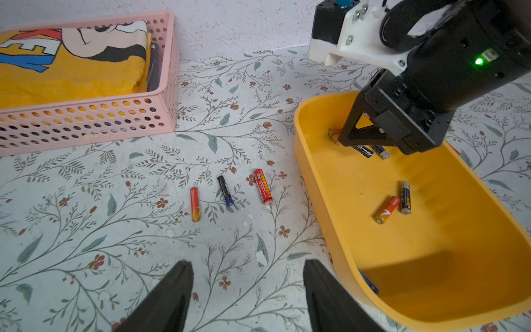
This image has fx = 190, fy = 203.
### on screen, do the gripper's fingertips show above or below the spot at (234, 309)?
above

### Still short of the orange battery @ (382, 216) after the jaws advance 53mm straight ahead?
yes

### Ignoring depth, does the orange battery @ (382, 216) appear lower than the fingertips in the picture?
no

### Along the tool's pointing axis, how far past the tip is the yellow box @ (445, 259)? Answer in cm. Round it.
roughly 8cm

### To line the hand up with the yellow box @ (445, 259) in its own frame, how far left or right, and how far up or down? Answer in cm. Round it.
right by 22cm and down by 10cm

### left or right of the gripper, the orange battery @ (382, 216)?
right

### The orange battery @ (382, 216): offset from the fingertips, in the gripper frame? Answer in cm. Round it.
right by 16cm, down by 7cm and forward by 11cm

